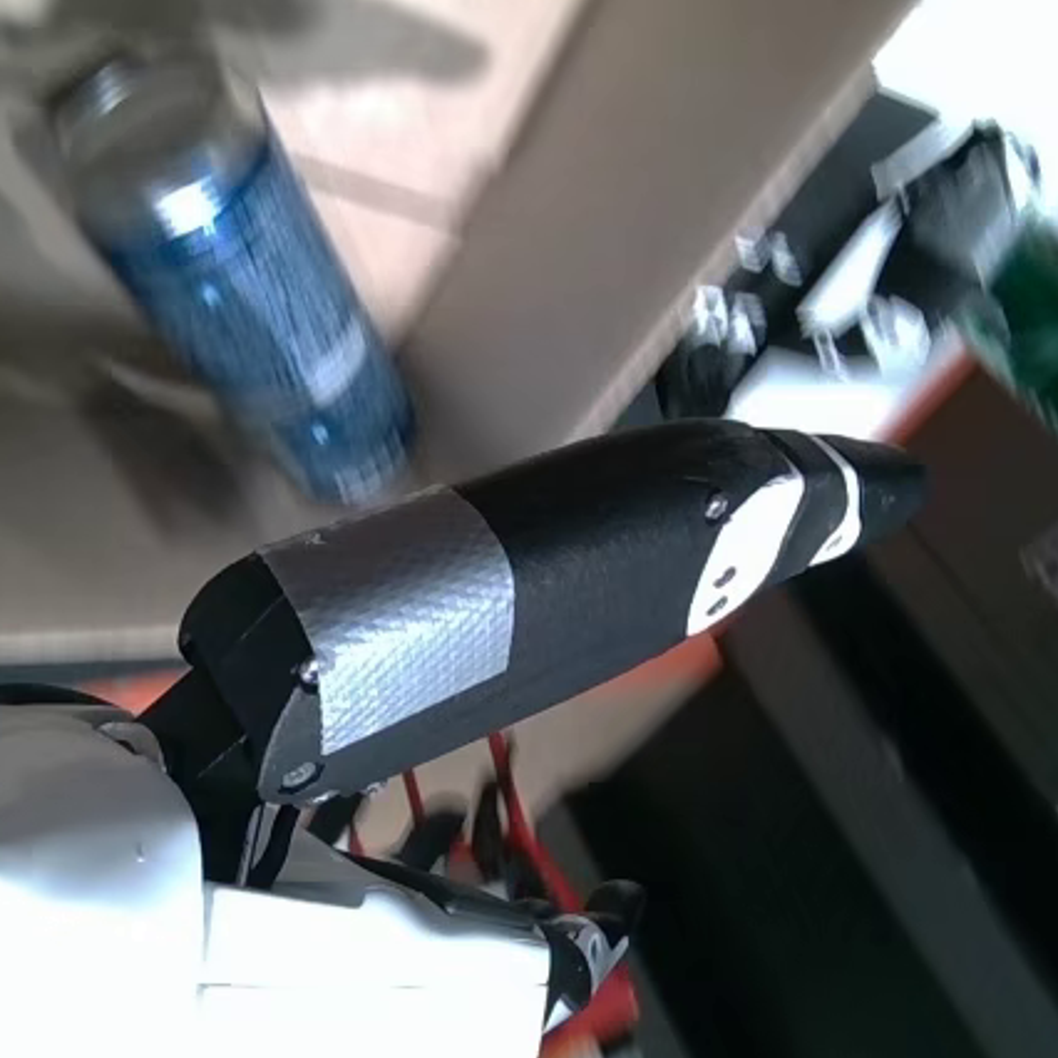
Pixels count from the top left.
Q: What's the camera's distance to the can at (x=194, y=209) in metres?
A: Maybe 0.213 m.
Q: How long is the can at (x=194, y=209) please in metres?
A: It measures roughly 0.137 m.
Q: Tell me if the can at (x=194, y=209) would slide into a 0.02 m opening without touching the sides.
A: Nope
